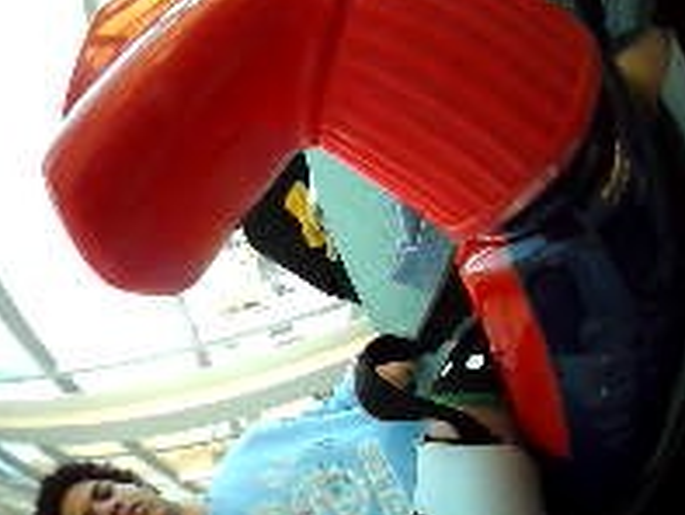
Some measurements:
Camera-to-pixel column 339, row 227 range?
=> 460 millimeters.
Which object has the greater depth, pixel column 384, row 245 or pixel column 384, row 332?
=> Pixel column 384, row 332.
From the camera, how far is pixel column 311, row 266?
=> 771 millimeters.
please estimate depth for pixel column 425, row 374
=> 346 millimeters.
Determine the additional camera distance of pixel column 293, row 387 over pixel column 255, row 433.
=> 1058 millimeters.
